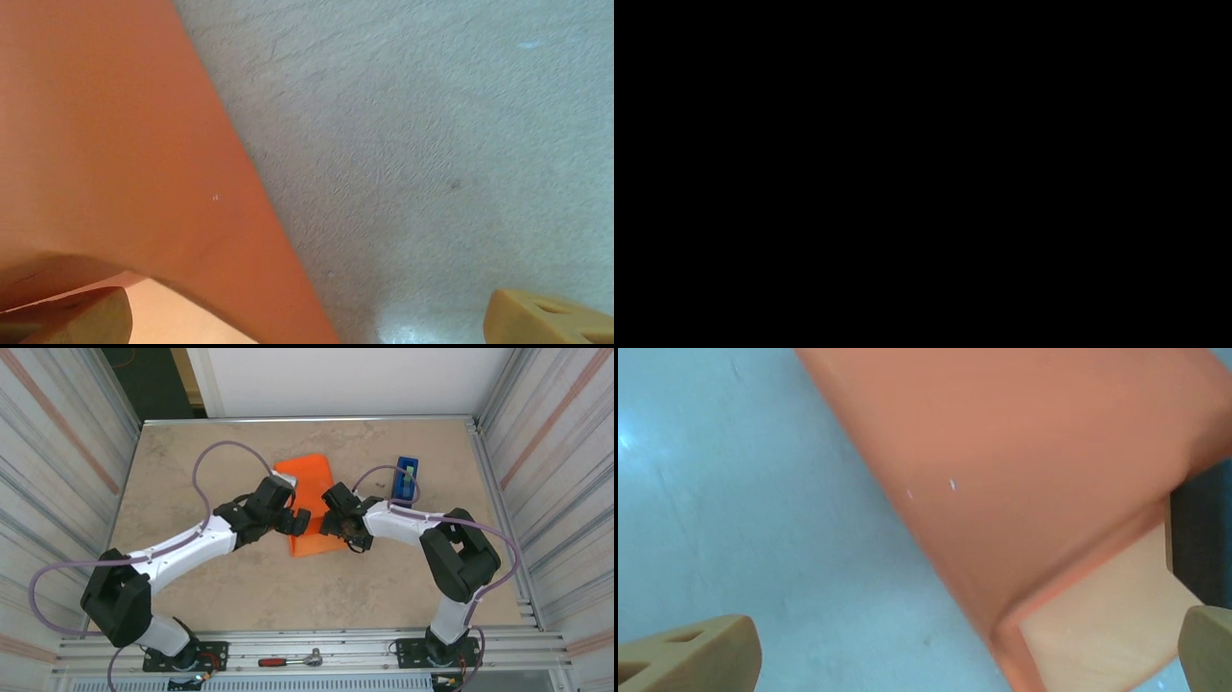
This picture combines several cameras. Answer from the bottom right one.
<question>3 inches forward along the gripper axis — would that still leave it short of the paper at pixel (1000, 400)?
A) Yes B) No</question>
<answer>A</answer>
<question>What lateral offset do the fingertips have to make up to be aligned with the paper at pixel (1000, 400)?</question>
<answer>right: 0.6 inches</answer>
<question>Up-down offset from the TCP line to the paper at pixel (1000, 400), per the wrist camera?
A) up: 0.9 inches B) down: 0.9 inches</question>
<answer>A</answer>
